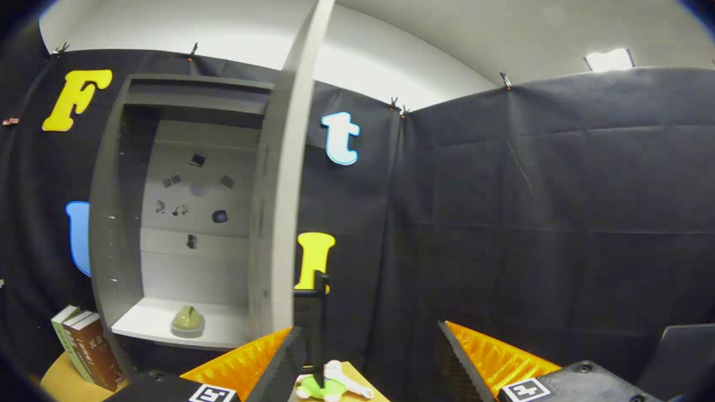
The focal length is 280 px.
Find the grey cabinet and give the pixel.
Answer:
[114, 234]

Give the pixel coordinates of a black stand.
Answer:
[320, 320]

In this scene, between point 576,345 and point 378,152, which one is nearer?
point 576,345

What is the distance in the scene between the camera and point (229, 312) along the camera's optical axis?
657 mm

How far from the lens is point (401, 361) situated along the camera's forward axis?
1.107 metres

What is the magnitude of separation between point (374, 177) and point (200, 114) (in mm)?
907

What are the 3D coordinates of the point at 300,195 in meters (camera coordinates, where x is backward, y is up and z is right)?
(-1.149, 0.027, -0.238)

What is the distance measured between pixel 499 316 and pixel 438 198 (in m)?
0.604

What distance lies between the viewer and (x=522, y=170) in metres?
0.819

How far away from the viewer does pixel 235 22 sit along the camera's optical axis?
1089mm

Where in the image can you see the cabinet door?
[282, 192]

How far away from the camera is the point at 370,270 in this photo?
4.293 ft

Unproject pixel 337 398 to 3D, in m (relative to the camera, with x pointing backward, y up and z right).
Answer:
(-0.411, -0.440, -0.045)

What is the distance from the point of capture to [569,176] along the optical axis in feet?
2.207

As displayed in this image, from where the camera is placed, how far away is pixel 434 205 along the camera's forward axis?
115.2 centimetres

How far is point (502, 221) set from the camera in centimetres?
85.8

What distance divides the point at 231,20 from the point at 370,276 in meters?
1.733

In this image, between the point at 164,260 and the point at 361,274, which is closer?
the point at 164,260

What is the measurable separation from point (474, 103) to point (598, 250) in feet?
2.695

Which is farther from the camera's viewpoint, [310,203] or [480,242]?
[310,203]
